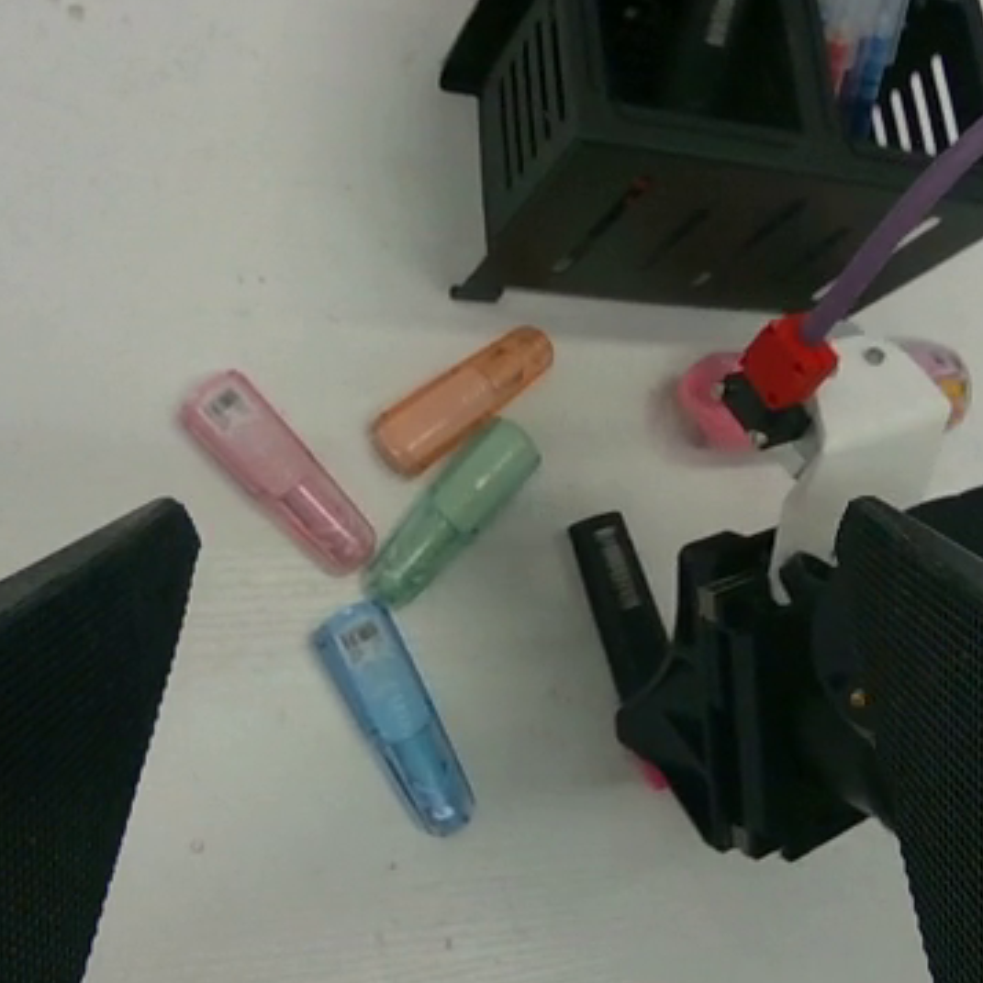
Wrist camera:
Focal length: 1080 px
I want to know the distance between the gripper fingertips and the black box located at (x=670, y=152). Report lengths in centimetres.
22.2 centimetres
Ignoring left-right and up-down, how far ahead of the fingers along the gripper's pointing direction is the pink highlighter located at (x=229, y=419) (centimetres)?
16.4 centimetres
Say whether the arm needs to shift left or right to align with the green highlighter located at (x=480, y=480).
left
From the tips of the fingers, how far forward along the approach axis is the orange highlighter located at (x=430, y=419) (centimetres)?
18.2 centimetres
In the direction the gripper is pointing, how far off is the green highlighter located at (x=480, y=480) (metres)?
0.166 metres
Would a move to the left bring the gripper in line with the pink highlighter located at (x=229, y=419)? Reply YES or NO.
YES
